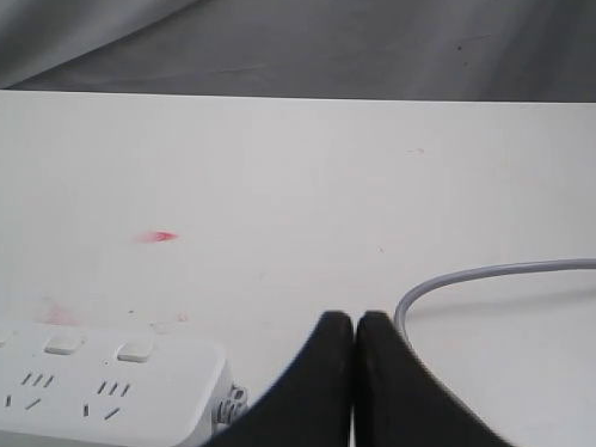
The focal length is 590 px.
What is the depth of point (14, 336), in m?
0.332
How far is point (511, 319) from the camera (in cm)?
38.5
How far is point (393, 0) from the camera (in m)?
1.194
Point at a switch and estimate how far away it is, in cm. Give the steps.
Position in the image: (134, 351)
Edge pixels: (119, 350), (150, 353)
Size in the image = √((150 − 119)² + (353 − 350)²) = 31 px
True size ≈ 1.8 cm
Distance from the camera = focal length × true size ÷ size in the image = 590 × 1.8 ÷ 31 = 34.3 cm
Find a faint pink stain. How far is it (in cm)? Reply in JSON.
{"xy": [54, 314], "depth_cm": 39.2}
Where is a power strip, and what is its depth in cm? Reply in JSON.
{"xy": [123, 402], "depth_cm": 29.0}
